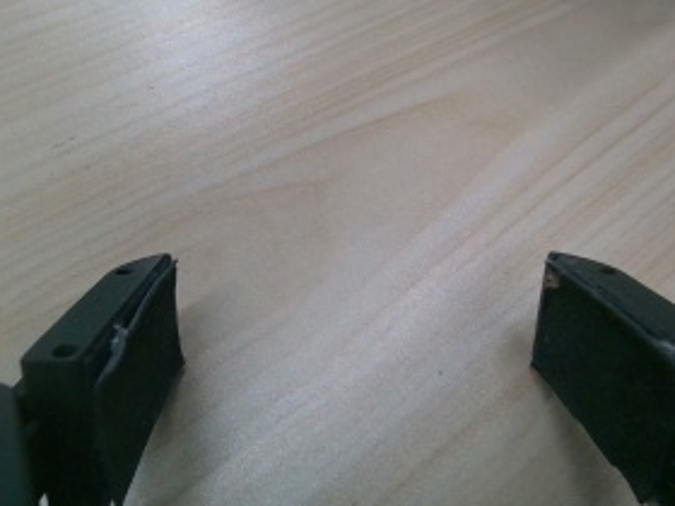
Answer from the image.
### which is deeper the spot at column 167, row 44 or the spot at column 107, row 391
Of the pair the spot at column 167, row 44 and the spot at column 107, row 391, the one farther out is the spot at column 167, row 44.

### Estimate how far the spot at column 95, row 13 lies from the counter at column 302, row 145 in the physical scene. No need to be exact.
The estimated distance from the spot at column 95, row 13 to the counter at column 302, row 145 is 82 mm.

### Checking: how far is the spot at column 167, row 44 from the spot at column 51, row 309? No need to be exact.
The Euclidean distance from the spot at column 167, row 44 to the spot at column 51, row 309 measures 85 mm.

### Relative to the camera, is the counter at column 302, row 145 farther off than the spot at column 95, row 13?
no

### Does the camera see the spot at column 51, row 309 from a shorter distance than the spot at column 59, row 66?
yes

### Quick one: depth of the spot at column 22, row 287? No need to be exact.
In camera coordinates, the spot at column 22, row 287 has a depth of 110 mm.

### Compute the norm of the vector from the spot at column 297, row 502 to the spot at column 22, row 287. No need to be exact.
The spot at column 297, row 502 and the spot at column 22, row 287 sit about 74 mm from each other.

